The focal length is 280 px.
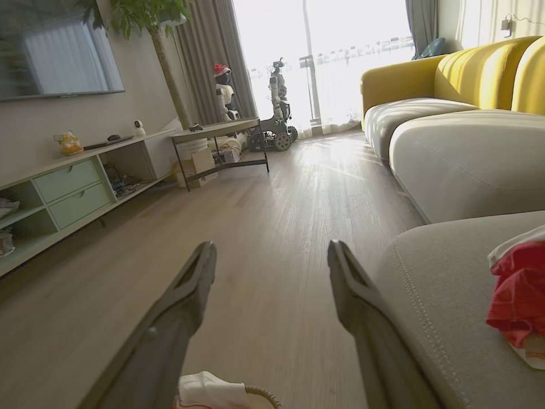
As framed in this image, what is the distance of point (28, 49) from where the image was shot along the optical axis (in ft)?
5.23

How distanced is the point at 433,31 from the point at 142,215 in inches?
138.48

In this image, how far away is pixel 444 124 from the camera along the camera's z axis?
1149 millimetres

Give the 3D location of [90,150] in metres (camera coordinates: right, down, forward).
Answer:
(-1.213, -0.362, 1.857)

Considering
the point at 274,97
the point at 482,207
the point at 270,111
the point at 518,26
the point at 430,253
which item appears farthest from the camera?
the point at 270,111

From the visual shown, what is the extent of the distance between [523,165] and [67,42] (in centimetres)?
252.9

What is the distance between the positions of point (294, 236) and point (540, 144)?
872 millimetres

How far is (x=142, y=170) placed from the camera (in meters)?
2.16

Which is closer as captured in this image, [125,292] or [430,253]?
[430,253]

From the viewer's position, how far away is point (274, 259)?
1140mm

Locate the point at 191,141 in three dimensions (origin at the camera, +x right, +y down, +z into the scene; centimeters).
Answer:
(-66.8, -51.8, 233.0)

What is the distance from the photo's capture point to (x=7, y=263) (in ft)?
3.92

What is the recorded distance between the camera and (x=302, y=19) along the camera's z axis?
11.109 ft

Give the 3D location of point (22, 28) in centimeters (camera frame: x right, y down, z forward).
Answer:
(-146.1, -102.9, 156.6)

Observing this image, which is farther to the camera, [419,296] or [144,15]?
[144,15]

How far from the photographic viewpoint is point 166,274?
119.5cm

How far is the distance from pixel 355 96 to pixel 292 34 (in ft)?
3.59

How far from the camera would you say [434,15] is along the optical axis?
302.0cm

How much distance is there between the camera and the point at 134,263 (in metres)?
1.33

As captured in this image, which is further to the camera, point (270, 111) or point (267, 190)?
point (270, 111)

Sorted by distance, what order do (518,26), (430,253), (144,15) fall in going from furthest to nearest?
(144,15), (518,26), (430,253)

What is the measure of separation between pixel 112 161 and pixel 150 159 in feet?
1.06

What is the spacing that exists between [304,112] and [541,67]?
2722mm
